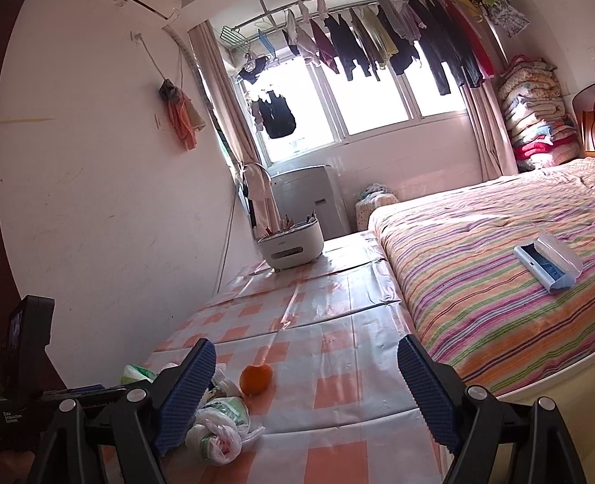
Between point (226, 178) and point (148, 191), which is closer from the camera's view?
point (148, 191)

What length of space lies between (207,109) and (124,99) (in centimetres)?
79.6

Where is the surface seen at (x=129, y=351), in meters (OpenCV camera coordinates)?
(-0.522, 0.320, 0.664)

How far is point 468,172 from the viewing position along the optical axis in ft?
7.807

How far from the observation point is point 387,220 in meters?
1.156

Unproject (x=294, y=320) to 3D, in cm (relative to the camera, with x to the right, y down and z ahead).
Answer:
(-0.7, 14.9, 50.5)

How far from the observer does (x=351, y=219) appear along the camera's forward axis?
262.8 centimetres

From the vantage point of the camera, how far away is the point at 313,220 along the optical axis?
0.905 m

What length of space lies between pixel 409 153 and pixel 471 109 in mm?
881

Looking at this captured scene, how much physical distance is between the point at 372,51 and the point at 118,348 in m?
2.533

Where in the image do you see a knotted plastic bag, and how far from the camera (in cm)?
(219, 433), 19.0 cm

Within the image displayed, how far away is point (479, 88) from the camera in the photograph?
1.938 metres

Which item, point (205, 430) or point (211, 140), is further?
point (211, 140)

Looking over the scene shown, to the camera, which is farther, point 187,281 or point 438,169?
point 438,169

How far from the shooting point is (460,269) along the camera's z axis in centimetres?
43.4

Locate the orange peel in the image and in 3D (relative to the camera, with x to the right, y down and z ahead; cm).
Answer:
(255, 380), at (-5.6, 17.8, 31.7)

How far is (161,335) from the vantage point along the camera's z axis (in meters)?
0.818

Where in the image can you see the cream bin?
[571,429]

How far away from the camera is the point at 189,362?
3.52 inches

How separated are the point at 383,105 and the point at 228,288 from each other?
8.118 feet
